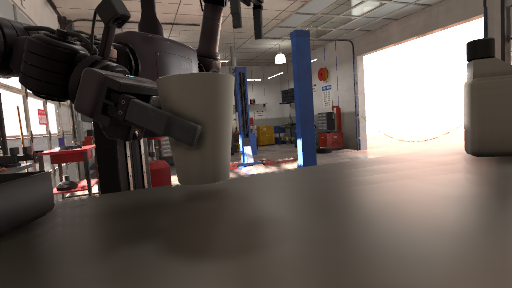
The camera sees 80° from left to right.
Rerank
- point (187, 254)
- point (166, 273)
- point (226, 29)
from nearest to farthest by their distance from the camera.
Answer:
point (166, 273) → point (187, 254) → point (226, 29)

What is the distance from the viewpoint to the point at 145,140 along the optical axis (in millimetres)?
1020

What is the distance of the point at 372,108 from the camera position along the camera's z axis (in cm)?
2599.9

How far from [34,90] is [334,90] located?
36.702 feet

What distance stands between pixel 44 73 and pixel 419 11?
8857mm

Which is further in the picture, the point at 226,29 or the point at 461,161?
the point at 226,29

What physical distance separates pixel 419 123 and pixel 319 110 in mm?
13395

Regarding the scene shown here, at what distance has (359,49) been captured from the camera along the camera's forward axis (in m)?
9.561

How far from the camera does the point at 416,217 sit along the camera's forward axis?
0.696ft

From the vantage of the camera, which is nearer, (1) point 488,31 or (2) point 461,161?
(2) point 461,161

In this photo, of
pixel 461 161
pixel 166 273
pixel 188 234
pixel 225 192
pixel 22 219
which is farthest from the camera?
pixel 461 161

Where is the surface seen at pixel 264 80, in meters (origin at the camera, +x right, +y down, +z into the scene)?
(0.408, -3.047, 14.735)

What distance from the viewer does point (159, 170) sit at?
3457 millimetres

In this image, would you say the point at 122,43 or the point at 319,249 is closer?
the point at 319,249

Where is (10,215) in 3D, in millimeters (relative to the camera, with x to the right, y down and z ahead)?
(-191, 56, 239)

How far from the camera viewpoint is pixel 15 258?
0.190 m

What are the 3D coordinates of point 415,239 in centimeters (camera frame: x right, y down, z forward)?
(9.2, 5.5, 17.6)

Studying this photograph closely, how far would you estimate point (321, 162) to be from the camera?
7.970 m

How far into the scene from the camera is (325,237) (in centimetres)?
18.9

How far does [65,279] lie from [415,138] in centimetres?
1424.3

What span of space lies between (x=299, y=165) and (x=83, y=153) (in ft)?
10.718

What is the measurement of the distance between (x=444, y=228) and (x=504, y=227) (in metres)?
0.033

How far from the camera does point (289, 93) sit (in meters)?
12.966
